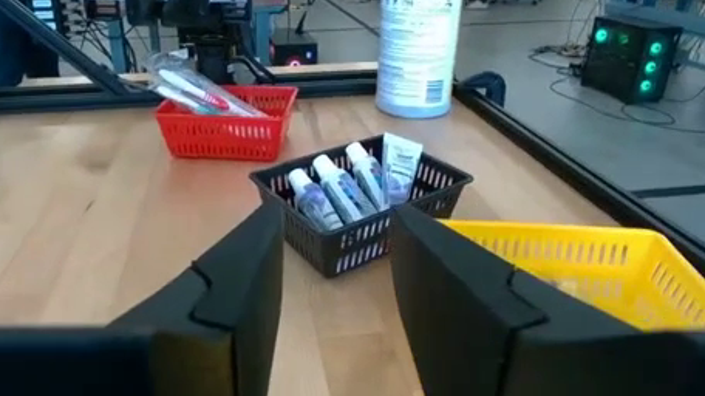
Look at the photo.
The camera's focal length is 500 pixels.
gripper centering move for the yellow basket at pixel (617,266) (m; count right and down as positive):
0.206, 0.141
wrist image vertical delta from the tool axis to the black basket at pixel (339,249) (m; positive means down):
0.146
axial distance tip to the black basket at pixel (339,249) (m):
0.216
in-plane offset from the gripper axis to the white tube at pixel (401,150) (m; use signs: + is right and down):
0.084, 0.111
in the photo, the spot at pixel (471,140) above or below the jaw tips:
above
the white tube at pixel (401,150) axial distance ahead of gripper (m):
0.321
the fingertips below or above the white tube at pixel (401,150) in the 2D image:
below
